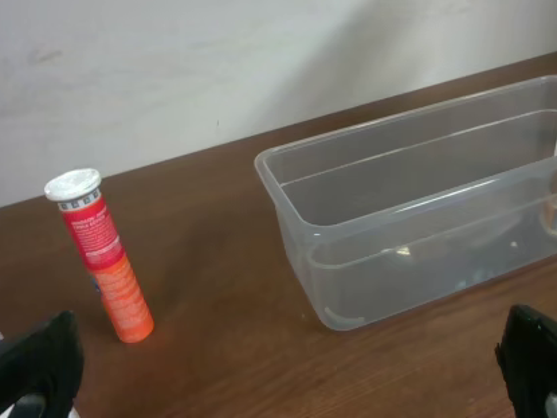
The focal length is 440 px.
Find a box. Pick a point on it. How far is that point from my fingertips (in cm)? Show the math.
Where the fingertips would meet: pixel (290, 331), depth ~ 9.5 cm
Box: pixel (379, 215), depth ~ 26.8 cm
Forward = object depth - fingertip depth = 26.8 - 9.5 = 17.3 cm
Right of the fingertips ~ 5.3 cm
Down from the fingertips ~ -1.0 cm
Distance = sqrt(forward**2 + right**2 + down**2) = sqrt(17.3**2 + 5.3**2 + (-1.0)**2) = 18.1 cm
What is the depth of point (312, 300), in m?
0.325
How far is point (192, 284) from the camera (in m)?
0.386
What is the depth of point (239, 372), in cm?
29.7
